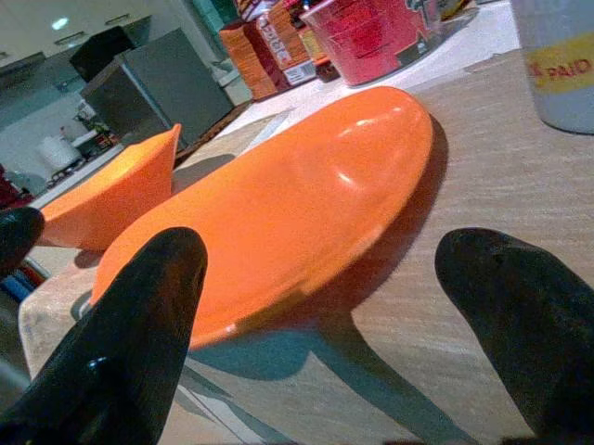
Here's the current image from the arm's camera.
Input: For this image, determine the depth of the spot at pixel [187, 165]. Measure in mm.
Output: Maybe 506 mm.
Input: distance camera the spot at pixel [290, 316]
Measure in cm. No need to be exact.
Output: It's about 14 cm away.
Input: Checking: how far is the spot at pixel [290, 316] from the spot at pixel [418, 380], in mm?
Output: About 50 mm apart.
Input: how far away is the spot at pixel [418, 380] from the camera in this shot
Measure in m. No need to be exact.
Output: I'd estimate 0.11 m.
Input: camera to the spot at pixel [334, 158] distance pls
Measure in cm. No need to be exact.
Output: About 23 cm.
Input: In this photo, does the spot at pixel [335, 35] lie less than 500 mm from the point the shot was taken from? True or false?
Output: true
